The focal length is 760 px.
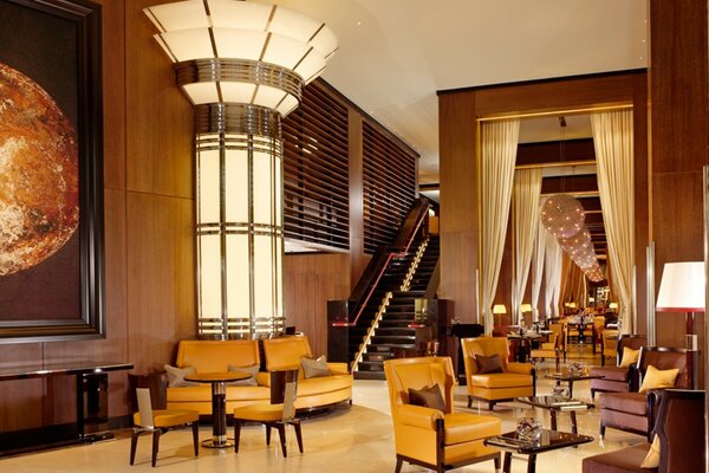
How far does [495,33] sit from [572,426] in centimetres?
548

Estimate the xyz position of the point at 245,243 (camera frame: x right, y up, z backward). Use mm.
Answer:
(-1288, -77, -8930)

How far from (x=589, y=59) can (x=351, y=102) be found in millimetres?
4575

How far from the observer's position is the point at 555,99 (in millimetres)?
12242

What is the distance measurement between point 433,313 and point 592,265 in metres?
15.0

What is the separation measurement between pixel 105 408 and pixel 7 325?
120 centimetres

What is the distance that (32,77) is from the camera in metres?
7.02

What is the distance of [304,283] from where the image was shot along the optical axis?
1444 centimetres

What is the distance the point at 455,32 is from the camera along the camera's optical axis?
1020 cm

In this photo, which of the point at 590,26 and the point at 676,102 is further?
the point at 590,26

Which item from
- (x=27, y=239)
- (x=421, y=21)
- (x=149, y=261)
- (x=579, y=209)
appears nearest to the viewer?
(x=27, y=239)

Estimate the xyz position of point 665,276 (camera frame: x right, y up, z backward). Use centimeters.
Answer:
(252, -32, -614)

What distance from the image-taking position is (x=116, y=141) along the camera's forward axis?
25.5ft

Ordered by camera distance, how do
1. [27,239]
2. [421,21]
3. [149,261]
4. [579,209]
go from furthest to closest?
[579,209] → [421,21] → [149,261] → [27,239]

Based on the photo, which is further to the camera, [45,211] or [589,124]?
[589,124]

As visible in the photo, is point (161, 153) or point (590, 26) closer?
point (161, 153)

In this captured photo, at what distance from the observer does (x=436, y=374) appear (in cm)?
626

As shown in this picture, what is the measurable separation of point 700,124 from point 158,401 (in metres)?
6.12

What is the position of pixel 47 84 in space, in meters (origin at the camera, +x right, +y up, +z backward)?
(-2.90, 1.44, -7.18)

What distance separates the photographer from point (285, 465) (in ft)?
19.9

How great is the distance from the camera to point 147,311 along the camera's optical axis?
805 centimetres

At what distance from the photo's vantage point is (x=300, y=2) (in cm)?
934

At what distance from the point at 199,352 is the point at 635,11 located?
6.68 m
